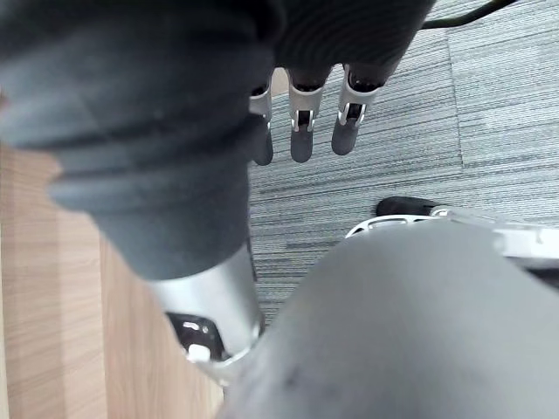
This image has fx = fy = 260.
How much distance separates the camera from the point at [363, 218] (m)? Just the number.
0.587
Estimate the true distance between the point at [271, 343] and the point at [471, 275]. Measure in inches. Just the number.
2.8
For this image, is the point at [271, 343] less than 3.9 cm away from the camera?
no
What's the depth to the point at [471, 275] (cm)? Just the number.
8.8
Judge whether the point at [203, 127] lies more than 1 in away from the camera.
yes
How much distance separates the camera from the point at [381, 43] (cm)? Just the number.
7.2
